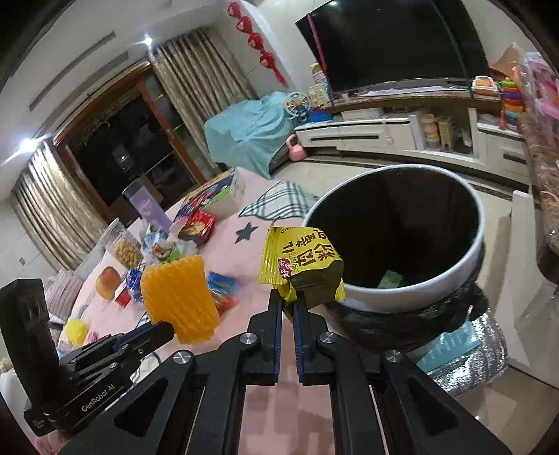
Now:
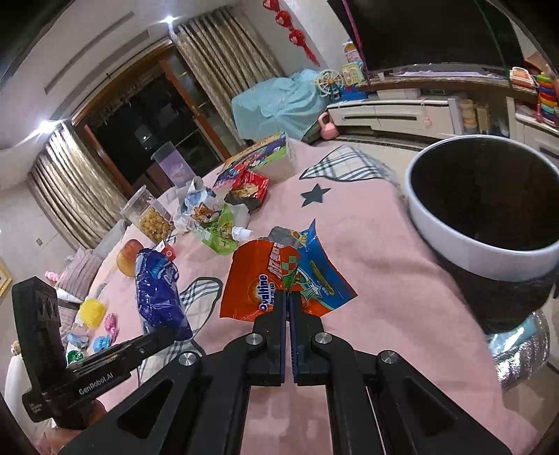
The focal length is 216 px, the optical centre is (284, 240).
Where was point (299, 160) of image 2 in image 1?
[245, 196]
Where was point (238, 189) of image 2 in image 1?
[189, 227]
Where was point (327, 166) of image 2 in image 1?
[261, 205]
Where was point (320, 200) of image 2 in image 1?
[248, 238]
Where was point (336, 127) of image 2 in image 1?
[304, 148]
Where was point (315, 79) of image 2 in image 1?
[283, 102]
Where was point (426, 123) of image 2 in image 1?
[388, 141]
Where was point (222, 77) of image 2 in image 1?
[196, 100]
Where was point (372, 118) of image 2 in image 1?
[337, 139]
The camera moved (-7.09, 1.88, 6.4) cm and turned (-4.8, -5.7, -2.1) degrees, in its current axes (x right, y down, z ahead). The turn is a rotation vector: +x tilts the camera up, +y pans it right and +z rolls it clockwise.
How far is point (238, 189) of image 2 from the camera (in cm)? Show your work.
Match in image 1: (189, 227)
Lens distortion: too large to triangulate
Depth by eye ≈ 35.0 cm
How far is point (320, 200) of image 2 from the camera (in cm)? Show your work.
Match in image 1: (248, 238)
Lens distortion: small
With the camera's turn undone = (248, 238) rotated by (4.8, 5.7, 2.1) degrees = (270, 219)
Shift in x = 270 − 320 = -50 px
Pixels from centre = 270 − 284 = -14 px
Depth = (focal length × move right − pixels from centre × move ahead) ÷ shift = (216 × (-7.09) − (-14) × 6.4) ÷ (-50) = (-1531.44 − (-89.6)) ÷ (-50) = -1441.84 ÷ (-50) = 28.8 cm
